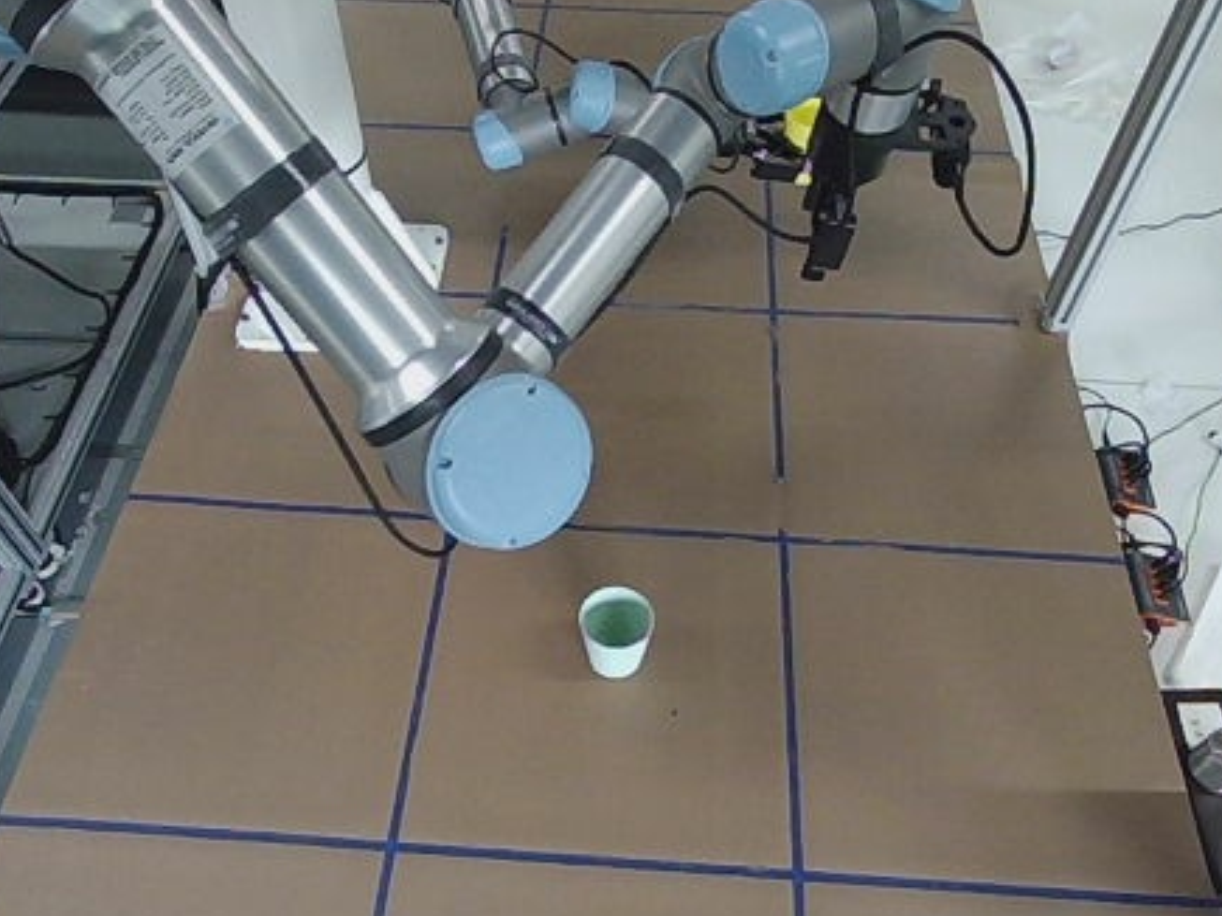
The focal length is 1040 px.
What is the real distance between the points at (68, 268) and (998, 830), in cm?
250.4
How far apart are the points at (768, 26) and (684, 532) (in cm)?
61.1
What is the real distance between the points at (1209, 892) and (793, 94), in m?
0.84
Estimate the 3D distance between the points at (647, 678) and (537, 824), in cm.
20.1
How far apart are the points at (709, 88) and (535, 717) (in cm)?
63.0
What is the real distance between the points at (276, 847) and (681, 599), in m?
0.51
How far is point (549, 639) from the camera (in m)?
1.16
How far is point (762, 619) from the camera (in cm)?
117.9
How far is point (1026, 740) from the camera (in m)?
1.09
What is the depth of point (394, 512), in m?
1.26
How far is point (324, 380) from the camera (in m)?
1.39
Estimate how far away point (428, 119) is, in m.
1.73
